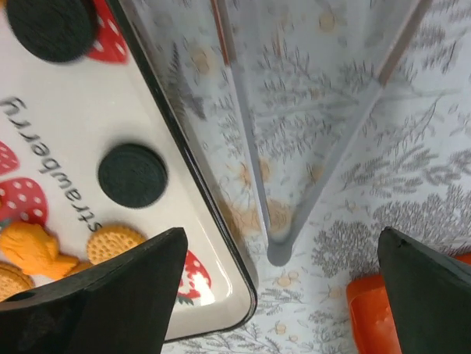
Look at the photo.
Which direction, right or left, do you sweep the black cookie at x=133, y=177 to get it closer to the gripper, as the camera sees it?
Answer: Right.
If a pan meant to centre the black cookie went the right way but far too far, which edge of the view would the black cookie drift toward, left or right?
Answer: Right.
